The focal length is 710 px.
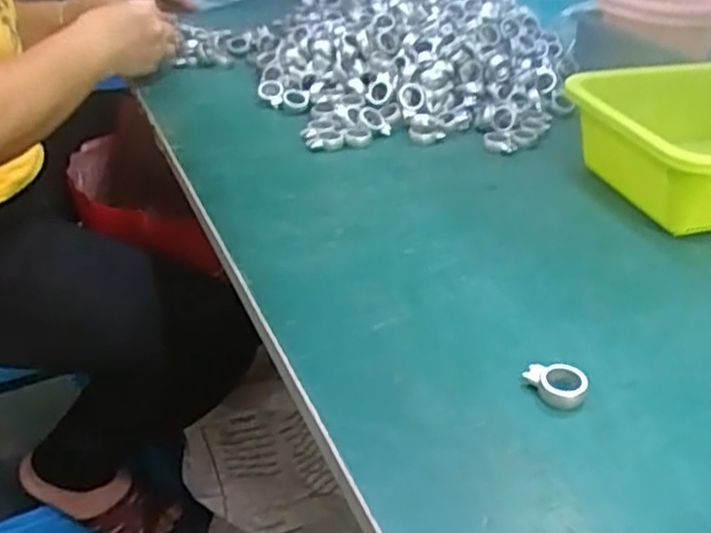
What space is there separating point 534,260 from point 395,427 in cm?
20.0

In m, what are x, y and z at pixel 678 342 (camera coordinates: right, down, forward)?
(0.198, 0.046, 0.415)

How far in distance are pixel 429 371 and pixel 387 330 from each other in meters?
0.044

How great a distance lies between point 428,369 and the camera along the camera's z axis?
0.397m

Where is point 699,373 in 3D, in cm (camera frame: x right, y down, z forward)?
(19.9, 6.2, 38.8)

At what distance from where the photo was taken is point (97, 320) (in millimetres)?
786

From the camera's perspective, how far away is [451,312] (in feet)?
1.443

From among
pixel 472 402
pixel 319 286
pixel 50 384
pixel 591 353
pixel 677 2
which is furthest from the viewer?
pixel 50 384

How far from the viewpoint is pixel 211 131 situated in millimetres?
704

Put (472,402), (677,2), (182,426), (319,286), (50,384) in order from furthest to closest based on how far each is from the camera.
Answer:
(50,384)
(182,426)
(677,2)
(319,286)
(472,402)

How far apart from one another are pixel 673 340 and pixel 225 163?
0.399 metres

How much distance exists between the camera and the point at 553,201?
0.574 m

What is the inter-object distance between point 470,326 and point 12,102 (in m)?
0.463

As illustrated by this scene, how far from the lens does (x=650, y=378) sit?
388 mm

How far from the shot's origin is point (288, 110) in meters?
0.714

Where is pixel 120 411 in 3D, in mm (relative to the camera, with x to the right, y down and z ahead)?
(-280, 175, 888)

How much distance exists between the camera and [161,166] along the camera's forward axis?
91.7cm

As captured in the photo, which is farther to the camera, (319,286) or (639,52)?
(639,52)

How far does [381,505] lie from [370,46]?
0.538 m

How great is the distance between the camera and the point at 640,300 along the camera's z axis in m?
0.454

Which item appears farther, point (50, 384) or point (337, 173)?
point (50, 384)

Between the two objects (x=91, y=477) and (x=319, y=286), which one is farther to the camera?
(x=91, y=477)

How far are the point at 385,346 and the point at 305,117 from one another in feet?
1.136
